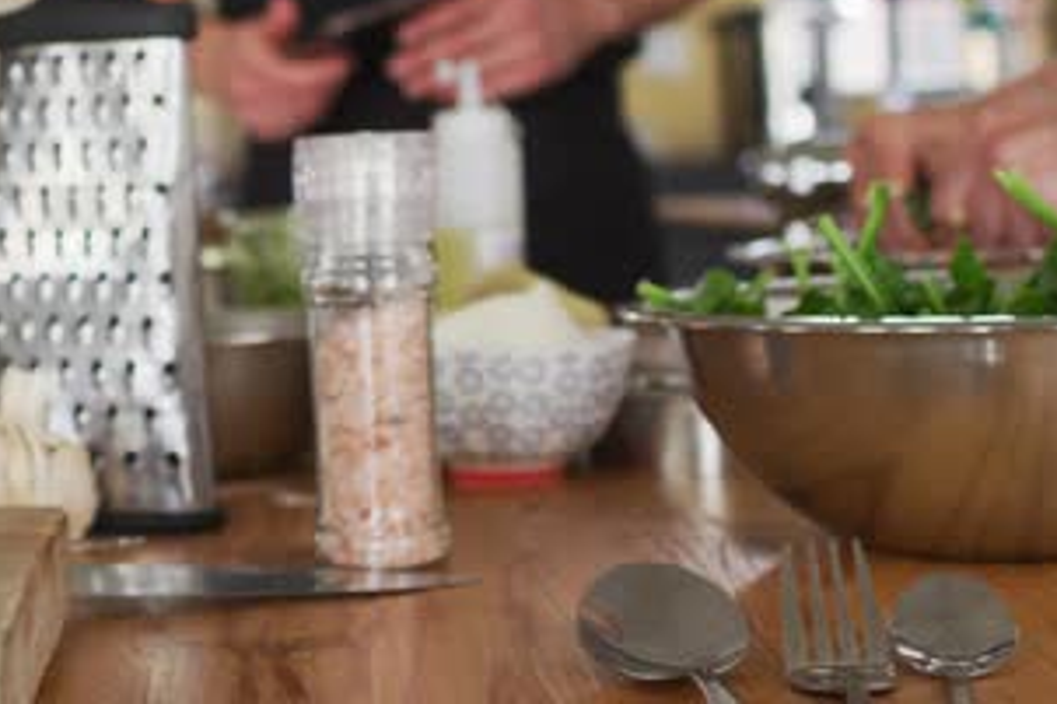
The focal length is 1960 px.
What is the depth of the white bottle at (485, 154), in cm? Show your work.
Edge pixels: (473, 60), (485, 274)
True size ~ 16.0 cm
Size in pixels = sqrt((485 - 473)**2 + (274 - 60)**2) = 214 px
Depth = focal length * true size / size in pixels = 1960 * 16.0 / 214 = 146.5 cm
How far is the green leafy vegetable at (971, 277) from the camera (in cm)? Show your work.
Edge pixels: (964, 239), (964, 314)
True size ~ 3.6 cm
Size in pixels = 314 - 239 = 75 px
Depth = focal length * true size / size in pixels = 1960 * 3.6 / 75 = 94.1 cm
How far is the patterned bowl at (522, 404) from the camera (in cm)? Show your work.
Edge pixels: (435, 391), (626, 391)
True size ~ 11.0 cm
Size in pixels = 626 - 435 = 191 px
Depth = focal length * true size / size in pixels = 1960 * 11.0 / 191 = 112.9 cm
